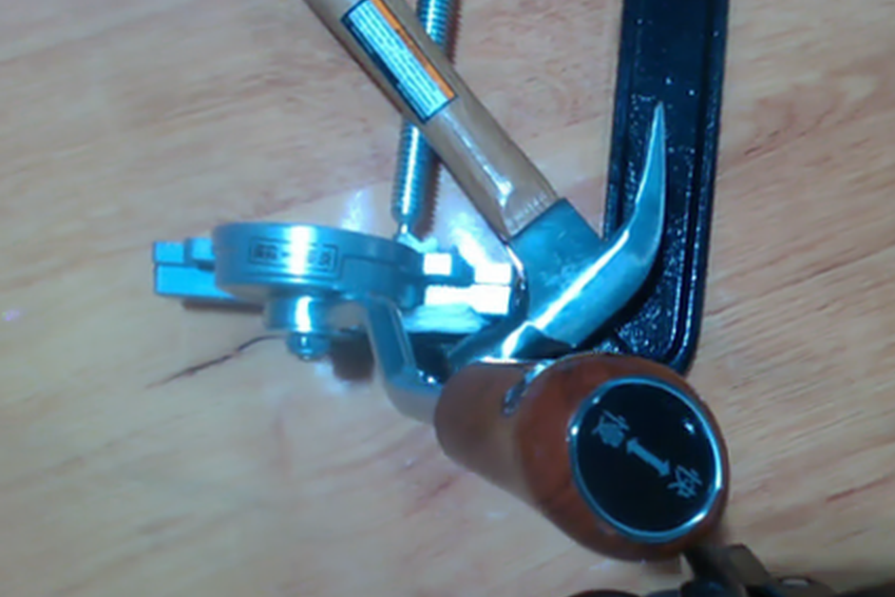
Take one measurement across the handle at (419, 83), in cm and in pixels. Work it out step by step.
Actual size ~ 2.7 cm
Opposite edges: (395, 104), (447, 61)
Apparent size = sqrt((447 - 395)**2 + (104 - 61)**2) = 67 px
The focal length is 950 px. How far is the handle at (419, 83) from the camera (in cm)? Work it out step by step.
Depth = focal length * actual size / apparent size = 950 * 2.7 / 67 = 38.3 cm
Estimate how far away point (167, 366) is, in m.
0.422
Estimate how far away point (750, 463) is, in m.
0.417
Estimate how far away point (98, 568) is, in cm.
41.7
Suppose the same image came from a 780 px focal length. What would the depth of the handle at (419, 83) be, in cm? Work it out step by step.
Depth = focal length * actual size / apparent size = 780 * 2.7 / 67 = 31.4 cm
